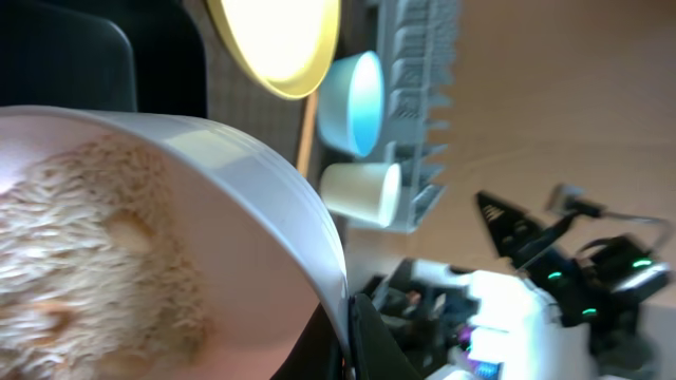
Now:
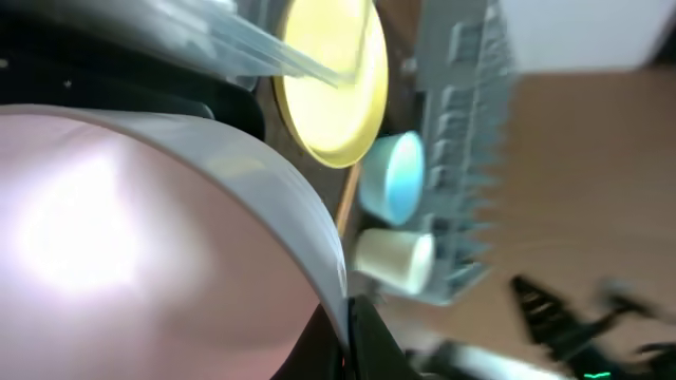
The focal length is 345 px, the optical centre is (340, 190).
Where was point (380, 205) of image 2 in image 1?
[343, 138]
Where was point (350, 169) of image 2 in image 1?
[306, 100]
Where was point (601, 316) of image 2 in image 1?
[556, 221]
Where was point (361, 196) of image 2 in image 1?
[321, 129]
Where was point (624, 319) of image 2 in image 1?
[578, 221]
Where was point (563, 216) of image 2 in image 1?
[509, 132]
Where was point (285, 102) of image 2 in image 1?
[223, 19]
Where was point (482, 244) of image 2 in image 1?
[437, 167]
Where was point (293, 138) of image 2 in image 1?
[239, 66]
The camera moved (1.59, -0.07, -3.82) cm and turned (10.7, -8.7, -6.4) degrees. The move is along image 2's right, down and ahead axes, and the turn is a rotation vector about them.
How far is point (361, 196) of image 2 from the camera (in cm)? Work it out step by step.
In image 1: (321, 129)
Lens distortion: small
Corrected for the turn = (321, 129) rotated by (-10.7, 8.7, 6.4) degrees = (377, 195)
Disparity in x = 377 - 361 = 16 px
Pixels from centre = 377 - 340 = 37 px
Depth = (focal length * move right - pixels from centre * move ahead) / disparity = (345 * 1.59 - 37 * (-3.82)) / 16 = (548.55 - (-141.34)) / 16 = 689.89 / 16 = 43.1 cm
